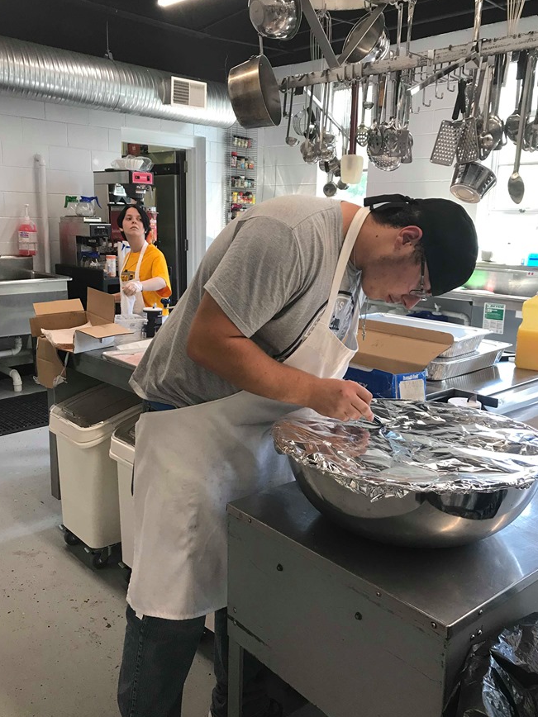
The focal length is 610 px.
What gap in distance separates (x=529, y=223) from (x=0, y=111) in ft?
13.7

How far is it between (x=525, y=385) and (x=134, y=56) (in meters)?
4.74

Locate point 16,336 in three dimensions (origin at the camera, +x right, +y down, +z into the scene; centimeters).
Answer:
(-194, -17, 469)

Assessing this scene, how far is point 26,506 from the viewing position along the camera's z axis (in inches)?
115

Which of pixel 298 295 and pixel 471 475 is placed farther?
pixel 298 295

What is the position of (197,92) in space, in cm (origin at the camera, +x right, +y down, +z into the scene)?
(-61, -226, 523)

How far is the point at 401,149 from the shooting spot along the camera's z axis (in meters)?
2.97

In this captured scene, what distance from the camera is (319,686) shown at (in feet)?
3.54

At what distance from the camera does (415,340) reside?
6.74ft

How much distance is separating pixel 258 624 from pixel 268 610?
5 centimetres

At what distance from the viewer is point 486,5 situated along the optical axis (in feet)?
14.5

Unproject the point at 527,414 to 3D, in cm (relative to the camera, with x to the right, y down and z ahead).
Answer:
(79, 17, 189)

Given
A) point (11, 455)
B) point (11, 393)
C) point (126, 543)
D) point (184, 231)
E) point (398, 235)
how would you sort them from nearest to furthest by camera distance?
point (398, 235), point (126, 543), point (11, 455), point (11, 393), point (184, 231)

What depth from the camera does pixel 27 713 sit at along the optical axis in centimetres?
174

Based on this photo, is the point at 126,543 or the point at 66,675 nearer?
the point at 66,675

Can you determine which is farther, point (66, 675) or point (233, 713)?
point (66, 675)

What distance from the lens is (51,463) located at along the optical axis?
2937 mm

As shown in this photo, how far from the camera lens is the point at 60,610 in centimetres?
218

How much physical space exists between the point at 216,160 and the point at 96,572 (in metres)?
4.83

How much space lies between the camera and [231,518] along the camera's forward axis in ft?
4.04

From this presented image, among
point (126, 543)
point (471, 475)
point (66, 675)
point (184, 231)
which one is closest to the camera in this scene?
point (471, 475)

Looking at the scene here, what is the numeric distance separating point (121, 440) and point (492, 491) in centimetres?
148

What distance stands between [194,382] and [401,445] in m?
0.47
